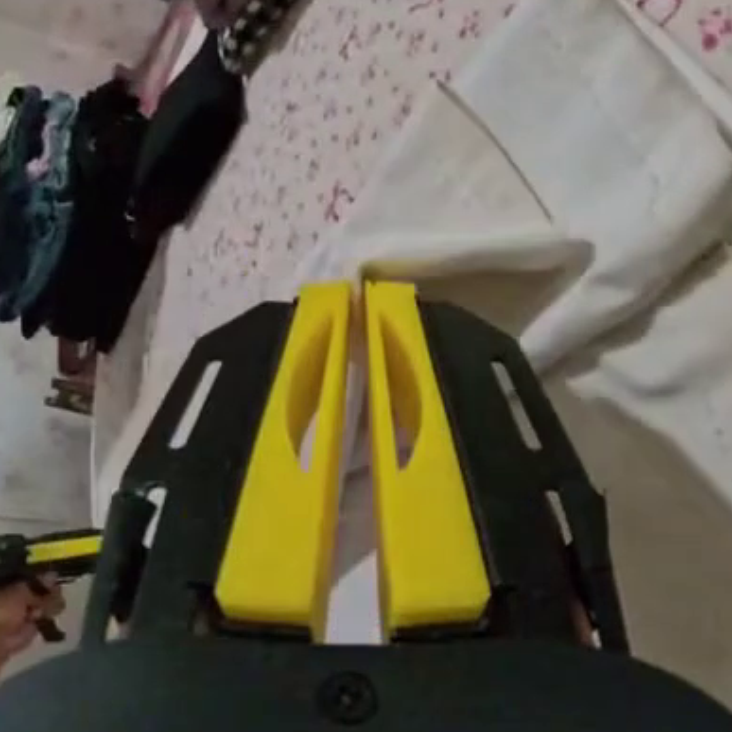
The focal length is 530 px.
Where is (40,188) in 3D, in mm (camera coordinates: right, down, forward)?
(-513, -267, 705)

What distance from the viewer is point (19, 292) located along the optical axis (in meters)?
0.85

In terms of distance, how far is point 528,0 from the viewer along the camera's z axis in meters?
0.22

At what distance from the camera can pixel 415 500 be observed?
0.248 feet

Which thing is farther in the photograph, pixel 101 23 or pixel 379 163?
pixel 101 23

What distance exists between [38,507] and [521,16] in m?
2.64

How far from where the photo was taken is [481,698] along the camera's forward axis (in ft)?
0.17

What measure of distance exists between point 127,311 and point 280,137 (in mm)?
600

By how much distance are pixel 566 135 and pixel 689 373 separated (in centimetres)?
11.5

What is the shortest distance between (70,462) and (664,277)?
267.3 centimetres

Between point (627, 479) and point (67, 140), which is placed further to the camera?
point (67, 140)

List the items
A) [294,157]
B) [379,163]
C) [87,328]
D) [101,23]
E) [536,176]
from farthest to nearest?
[101,23] > [87,328] > [294,157] > [379,163] > [536,176]

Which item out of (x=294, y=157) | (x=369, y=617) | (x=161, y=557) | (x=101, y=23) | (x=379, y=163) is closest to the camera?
(x=161, y=557)

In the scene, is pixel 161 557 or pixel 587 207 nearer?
pixel 161 557

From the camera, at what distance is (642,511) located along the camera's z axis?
16.5 centimetres

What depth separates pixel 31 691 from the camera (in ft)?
0.15

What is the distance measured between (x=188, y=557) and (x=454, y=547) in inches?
1.41

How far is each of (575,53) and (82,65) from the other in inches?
145.85

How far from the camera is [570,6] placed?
0.657 ft

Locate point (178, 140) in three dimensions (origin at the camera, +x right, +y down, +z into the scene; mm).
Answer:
(-236, -280, 601)

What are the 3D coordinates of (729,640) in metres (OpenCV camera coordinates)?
(0.111, 0.087, 0.131)

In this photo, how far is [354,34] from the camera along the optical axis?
38.9cm

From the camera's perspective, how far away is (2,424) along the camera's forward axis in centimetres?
214.0
